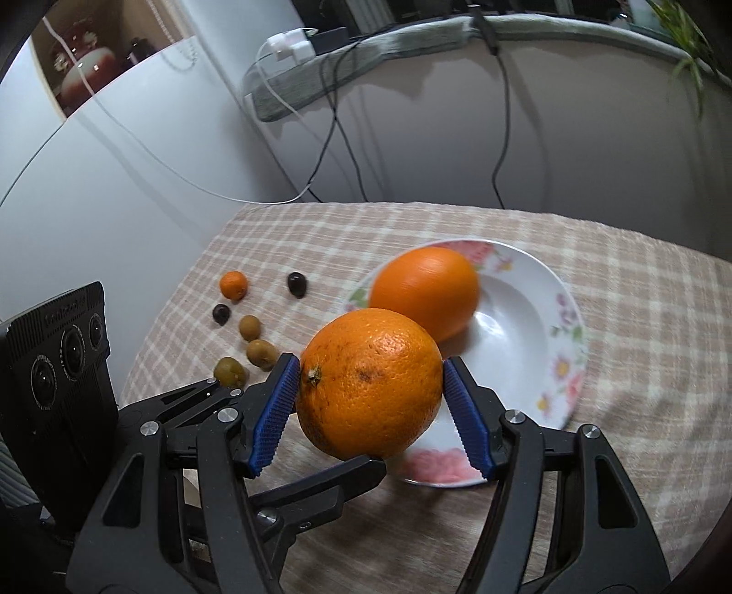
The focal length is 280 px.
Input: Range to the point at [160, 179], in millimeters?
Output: The depth is 371 millimeters.
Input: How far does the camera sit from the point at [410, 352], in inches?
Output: The camera is 4.1 inches from the point at [410, 352].
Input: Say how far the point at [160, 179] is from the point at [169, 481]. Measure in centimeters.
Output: Straight line: 51.1 centimeters.
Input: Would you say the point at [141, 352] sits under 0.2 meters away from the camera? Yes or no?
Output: No
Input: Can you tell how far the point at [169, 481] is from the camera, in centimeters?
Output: The camera is 5.0 centimeters from the point at [169, 481].
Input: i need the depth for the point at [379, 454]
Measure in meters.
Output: 0.097 meters from the camera.
